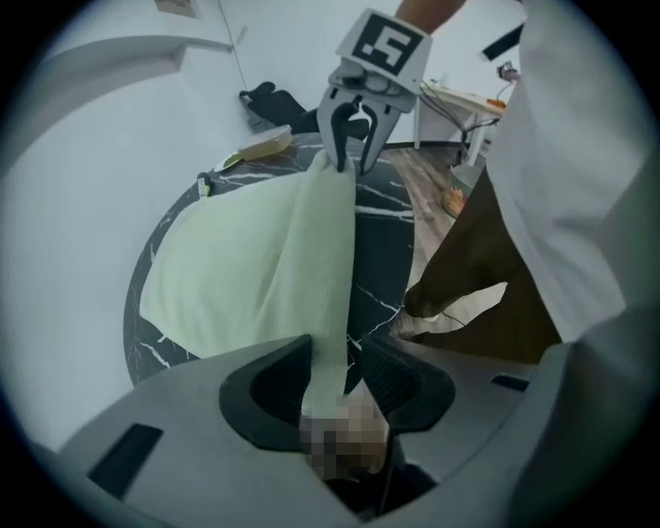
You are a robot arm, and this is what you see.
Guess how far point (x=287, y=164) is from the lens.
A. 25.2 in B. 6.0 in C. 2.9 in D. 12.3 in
D
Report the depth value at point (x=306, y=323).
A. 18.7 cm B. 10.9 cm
B
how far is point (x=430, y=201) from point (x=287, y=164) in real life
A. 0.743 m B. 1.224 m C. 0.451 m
B
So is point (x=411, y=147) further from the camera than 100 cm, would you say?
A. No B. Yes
B
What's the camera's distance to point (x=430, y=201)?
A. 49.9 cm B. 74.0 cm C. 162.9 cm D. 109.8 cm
D
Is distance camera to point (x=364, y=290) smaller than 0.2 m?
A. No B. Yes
B
